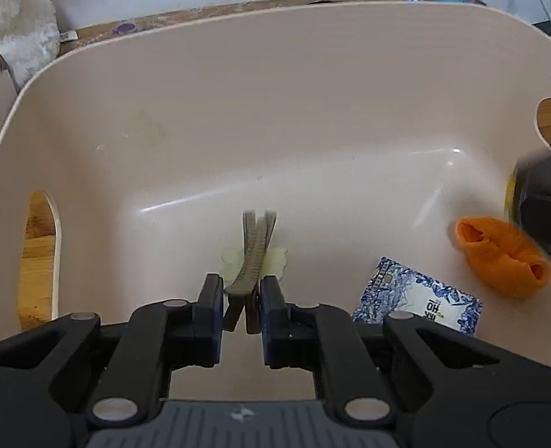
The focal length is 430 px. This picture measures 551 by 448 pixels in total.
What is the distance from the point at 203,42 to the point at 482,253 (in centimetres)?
19.4

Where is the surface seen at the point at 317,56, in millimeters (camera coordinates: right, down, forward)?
(25, -94, 230)

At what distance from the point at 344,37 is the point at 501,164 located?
0.480 feet

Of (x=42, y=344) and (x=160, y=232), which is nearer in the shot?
(x=42, y=344)

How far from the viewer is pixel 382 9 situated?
0.217 metres

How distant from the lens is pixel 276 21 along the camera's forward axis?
0.208m

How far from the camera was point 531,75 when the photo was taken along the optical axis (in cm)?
22.8

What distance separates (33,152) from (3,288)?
0.073 meters

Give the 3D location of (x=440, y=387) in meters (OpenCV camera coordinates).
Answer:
(0.029, 0.029, 0.067)

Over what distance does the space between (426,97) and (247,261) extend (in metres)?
0.195

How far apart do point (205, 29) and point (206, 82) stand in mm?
32

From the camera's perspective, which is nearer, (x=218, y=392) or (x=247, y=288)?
(x=247, y=288)

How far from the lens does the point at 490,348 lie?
7.9 centimetres

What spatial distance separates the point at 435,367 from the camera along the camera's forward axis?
0.074 meters

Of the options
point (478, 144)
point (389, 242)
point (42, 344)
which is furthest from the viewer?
point (478, 144)

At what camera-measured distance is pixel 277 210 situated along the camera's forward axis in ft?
0.880

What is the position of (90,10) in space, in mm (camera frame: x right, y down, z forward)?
(-221, -254, 434)

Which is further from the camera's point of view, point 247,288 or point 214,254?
point 214,254

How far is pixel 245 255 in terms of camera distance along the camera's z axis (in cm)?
14.9

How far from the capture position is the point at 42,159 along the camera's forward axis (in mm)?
175

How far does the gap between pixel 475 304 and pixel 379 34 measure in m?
0.159

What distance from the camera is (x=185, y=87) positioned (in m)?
0.221

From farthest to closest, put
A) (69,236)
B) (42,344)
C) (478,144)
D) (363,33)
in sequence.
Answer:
(478,144) > (363,33) > (69,236) > (42,344)
